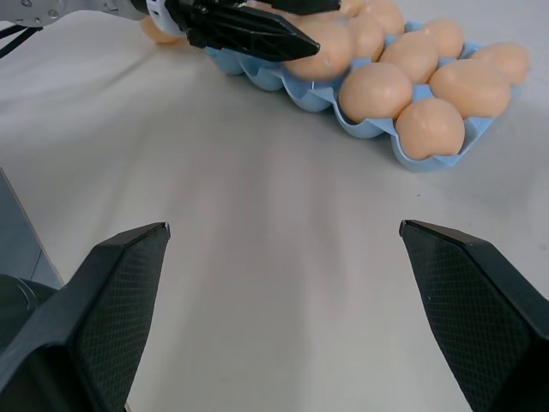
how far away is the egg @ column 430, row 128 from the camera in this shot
I'd say 197 millimetres.
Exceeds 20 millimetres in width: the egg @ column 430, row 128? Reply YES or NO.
YES
